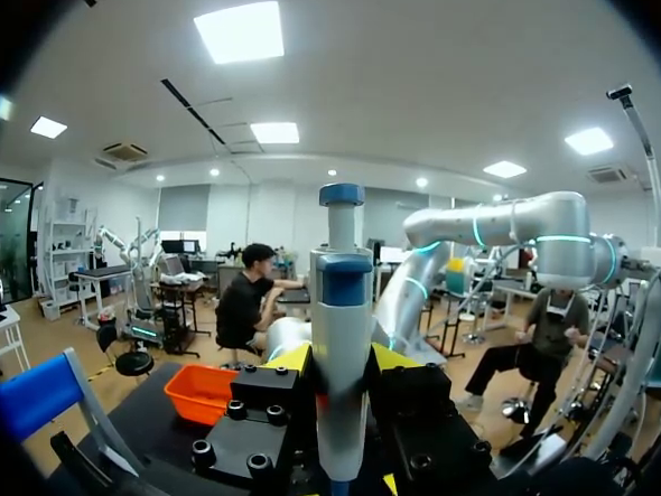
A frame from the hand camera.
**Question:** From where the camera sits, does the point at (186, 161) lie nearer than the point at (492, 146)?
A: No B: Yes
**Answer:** A: No

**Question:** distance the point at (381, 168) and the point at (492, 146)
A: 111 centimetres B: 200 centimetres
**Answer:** B: 200 centimetres

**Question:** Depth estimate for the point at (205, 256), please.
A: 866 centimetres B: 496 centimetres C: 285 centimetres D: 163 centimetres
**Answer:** B: 496 centimetres

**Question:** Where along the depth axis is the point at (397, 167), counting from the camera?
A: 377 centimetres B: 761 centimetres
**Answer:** A: 377 centimetres

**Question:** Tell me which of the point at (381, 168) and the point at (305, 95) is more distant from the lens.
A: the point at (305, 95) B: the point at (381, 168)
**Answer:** B: the point at (381, 168)

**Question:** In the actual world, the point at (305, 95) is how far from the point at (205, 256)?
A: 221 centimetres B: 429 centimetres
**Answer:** B: 429 centimetres

